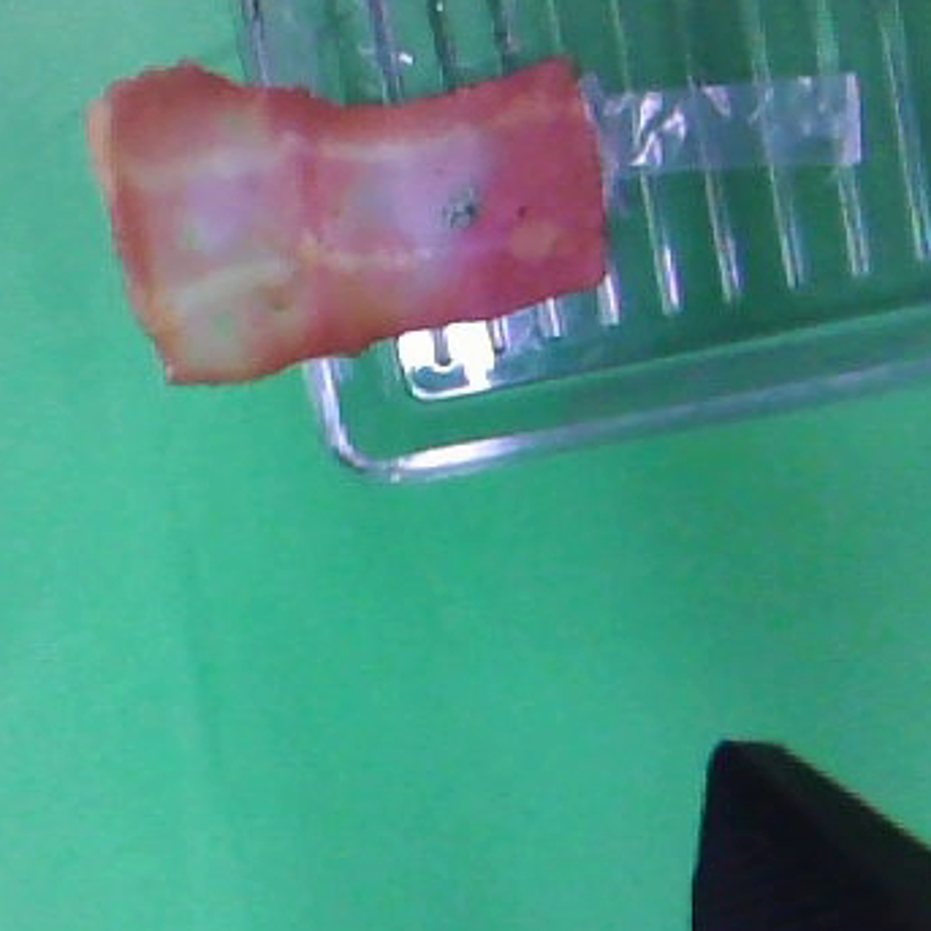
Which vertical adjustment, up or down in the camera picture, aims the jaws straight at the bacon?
up

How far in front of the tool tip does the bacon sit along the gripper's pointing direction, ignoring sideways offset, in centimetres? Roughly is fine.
about 10 cm

